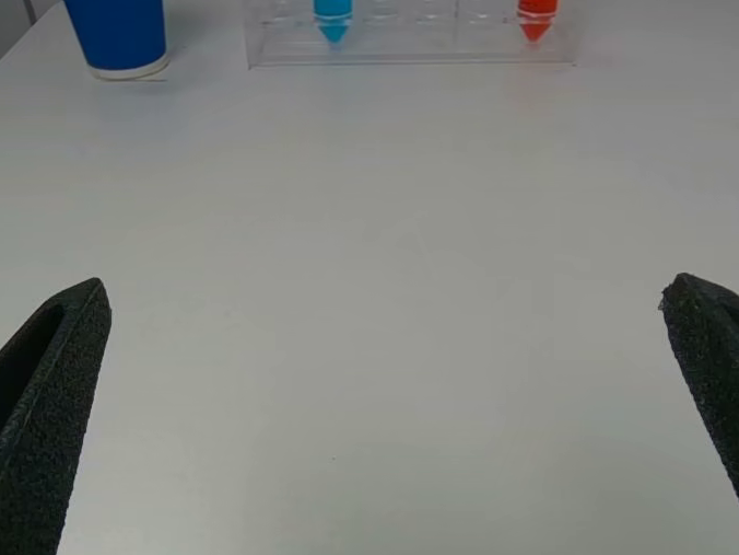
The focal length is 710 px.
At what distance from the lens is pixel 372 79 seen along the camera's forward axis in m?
0.522

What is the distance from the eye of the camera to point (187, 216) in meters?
0.388

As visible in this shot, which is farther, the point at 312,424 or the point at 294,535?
the point at 312,424

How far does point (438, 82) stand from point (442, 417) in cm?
30.6

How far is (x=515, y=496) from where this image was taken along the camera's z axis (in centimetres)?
25.0

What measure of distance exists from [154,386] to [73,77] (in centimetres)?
33.8

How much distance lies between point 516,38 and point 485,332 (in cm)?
30.6

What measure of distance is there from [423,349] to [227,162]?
19.5 centimetres

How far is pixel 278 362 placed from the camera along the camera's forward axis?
0.987 ft

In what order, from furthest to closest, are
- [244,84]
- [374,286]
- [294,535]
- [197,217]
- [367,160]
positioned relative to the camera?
[244,84]
[367,160]
[197,217]
[374,286]
[294,535]

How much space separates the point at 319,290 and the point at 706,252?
0.196m

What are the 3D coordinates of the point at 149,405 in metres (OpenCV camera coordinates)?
(-0.090, 0.052, 0.282)

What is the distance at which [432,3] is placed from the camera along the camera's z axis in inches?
21.61

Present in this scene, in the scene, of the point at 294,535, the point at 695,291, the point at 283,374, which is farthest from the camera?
the point at 283,374

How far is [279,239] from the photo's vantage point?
371 millimetres

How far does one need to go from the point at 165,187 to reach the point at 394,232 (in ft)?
0.458

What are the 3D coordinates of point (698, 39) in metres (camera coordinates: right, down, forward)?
(0.257, -0.185, 0.573)

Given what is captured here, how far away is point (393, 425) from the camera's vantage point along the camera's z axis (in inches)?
10.83

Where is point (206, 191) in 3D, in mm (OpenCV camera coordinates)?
(-95, -50, 408)

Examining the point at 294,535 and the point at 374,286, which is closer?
the point at 294,535

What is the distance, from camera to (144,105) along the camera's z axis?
1.612 ft

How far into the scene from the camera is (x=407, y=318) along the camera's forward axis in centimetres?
32.3

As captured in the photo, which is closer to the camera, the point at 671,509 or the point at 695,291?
the point at 695,291
